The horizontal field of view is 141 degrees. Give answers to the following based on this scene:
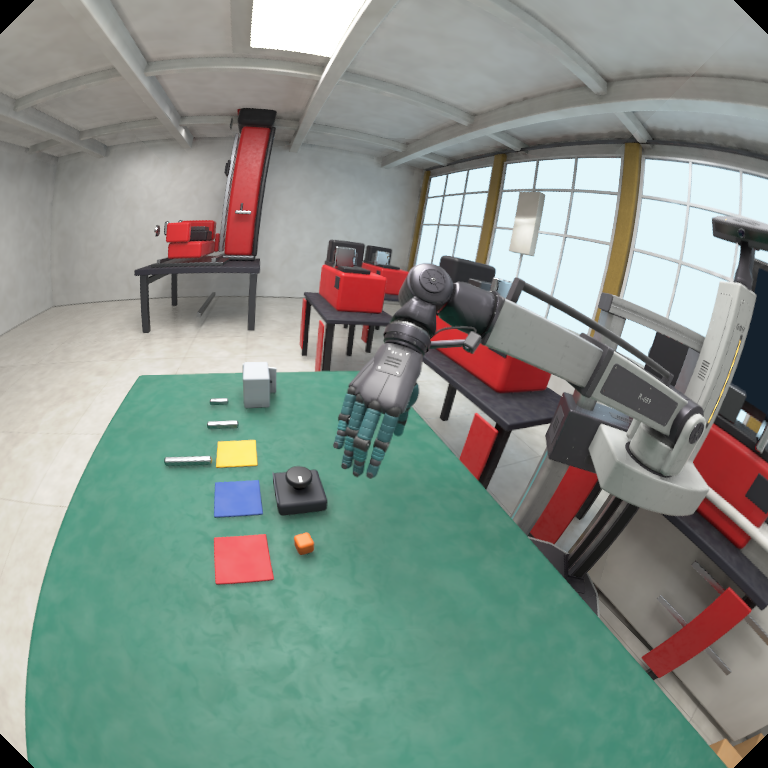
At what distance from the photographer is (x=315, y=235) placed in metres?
5.956

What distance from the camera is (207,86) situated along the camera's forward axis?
2.208 m

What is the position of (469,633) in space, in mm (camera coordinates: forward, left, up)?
(375, -136, -398)

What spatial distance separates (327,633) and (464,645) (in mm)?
211

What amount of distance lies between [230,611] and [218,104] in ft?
18.063

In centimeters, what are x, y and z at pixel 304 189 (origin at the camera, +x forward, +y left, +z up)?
(540.8, 162.5, 397.6)

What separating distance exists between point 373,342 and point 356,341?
23.7cm

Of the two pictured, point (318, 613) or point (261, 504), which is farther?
point (261, 504)

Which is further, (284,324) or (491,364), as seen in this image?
(284,324)

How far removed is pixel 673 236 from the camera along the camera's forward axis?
1.844m

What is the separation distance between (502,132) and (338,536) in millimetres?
4876

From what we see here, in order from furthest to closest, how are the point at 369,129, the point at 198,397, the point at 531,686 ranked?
the point at 369,129, the point at 198,397, the point at 531,686

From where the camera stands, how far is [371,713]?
0.245 metres

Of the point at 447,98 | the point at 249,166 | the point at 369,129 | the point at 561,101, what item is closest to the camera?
the point at 561,101

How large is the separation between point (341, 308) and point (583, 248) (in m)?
2.869

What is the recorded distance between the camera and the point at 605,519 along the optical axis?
2.880ft

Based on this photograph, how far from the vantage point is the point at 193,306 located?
4.760 meters

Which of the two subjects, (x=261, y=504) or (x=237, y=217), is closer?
(x=261, y=504)

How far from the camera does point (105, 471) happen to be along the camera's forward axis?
1.648 feet

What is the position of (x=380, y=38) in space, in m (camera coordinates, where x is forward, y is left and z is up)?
(1.562, 0.031, 3.098)

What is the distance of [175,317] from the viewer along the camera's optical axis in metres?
4.056

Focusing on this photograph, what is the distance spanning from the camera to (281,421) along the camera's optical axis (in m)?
0.852

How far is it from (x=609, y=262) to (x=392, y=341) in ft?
11.276
